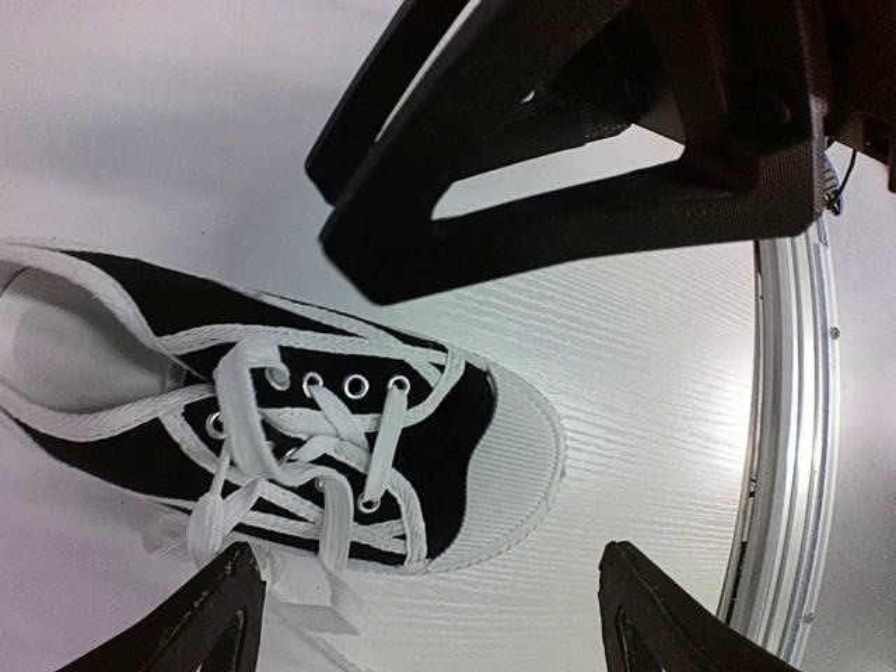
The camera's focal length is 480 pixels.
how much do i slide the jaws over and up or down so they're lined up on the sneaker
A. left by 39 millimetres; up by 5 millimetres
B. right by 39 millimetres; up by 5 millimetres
A. left by 39 millimetres; up by 5 millimetres
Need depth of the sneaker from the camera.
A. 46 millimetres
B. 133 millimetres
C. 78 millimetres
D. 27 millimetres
B. 133 millimetres
